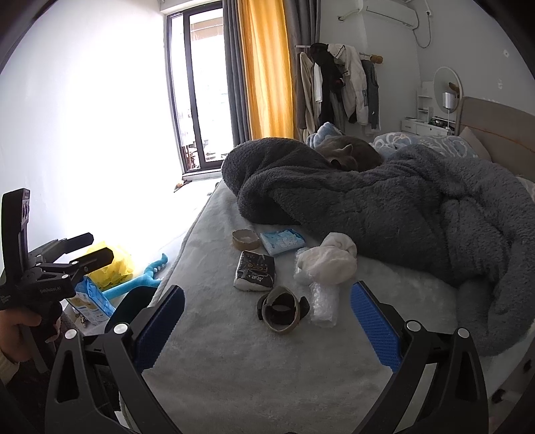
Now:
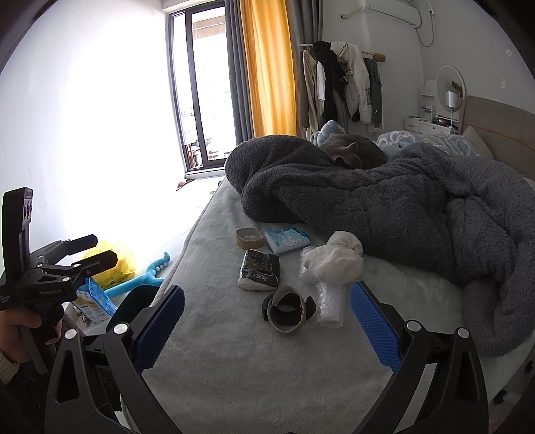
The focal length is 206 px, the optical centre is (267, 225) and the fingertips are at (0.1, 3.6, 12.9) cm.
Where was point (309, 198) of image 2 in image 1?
[303, 200]
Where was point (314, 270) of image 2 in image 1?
[307, 270]
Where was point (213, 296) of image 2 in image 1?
[209, 297]
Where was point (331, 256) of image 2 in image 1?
[324, 257]
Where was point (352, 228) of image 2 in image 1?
[346, 229]
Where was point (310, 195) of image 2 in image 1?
[304, 197]
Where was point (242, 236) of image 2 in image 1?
[238, 238]
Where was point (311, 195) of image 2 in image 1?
[306, 197]
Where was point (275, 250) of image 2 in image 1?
[270, 251]
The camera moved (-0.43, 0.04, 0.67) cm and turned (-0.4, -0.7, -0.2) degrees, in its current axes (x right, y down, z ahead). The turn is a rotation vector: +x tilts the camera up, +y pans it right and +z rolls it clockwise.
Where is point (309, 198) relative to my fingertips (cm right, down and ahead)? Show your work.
Match in image 1: (303, 200)
Lens distortion: small
Corrected for the turn = (303, 200) rotated by (0.4, 0.7, 0.2) degrees = (306, 199)
Shift in x = 306 − 309 = -3 px, too small to triangulate
Depth by eye ≈ 36.4 cm
Right of the camera ≈ 7.6 cm
Down from the camera ≈ -4.8 cm
From the fingertips = (right, down, depth) − fingertips = (7.6, -4.8, 36.4) − (0.1, 3.6, 12.9) = (7.5, -8.4, 23.5) cm
If I closed now, would that point be between the fingertips? no
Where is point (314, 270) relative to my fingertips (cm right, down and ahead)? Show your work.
Match in image 1: (307, 270)
Lens distortion: small
Corrected for the turn = (307, 270) rotated by (0.4, 0.7, 0.2) degrees = (309, 269)
Shift in x = 309 − 314 = -5 px, too small to triangulate
Depth by eye ≈ 24.3 cm
Right of the camera ≈ 5.7 cm
Down from the camera ≈ 5.5 cm
From the fingertips = (right, down, depth) − fingertips = (5.7, 5.5, 24.3) − (0.1, 3.6, 12.9) = (5.6, 1.9, 11.4) cm
If I closed now, would that point be between the fingertips? no
